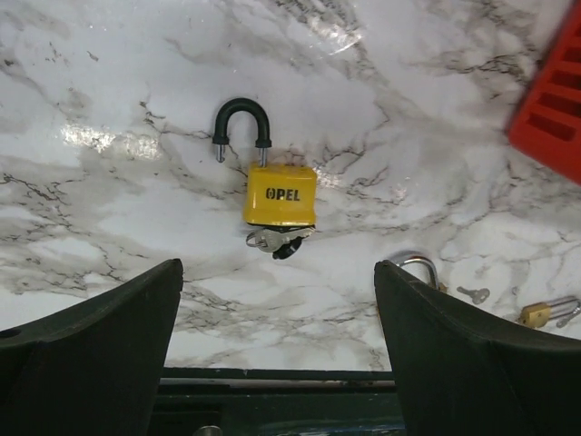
Judging by depth only, is the surface at 61,54 nearer to the viewer than the surface at 341,208? (yes/no) -> Yes
Taking 5 in as the threshold, is the surface at 13,310 beyond it from the camera? (yes/no) -> Yes
How far apart are the surface at 471,129 and the surface at 546,73 in real space, point to point (inches)? -> 2.2 in
At what distance from the camera does the surface at 123,46 appear (inches)? -> 7.5 in
